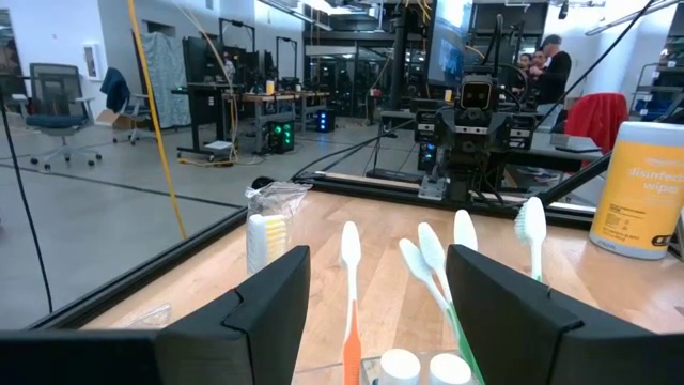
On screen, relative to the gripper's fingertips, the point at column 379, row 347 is lower.
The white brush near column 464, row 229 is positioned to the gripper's right.
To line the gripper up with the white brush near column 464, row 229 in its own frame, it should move 7 cm right and 4 cm down.
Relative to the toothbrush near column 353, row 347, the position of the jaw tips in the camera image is higher.
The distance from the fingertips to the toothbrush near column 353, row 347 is 13 cm.
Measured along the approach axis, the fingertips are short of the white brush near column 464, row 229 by 11 cm.
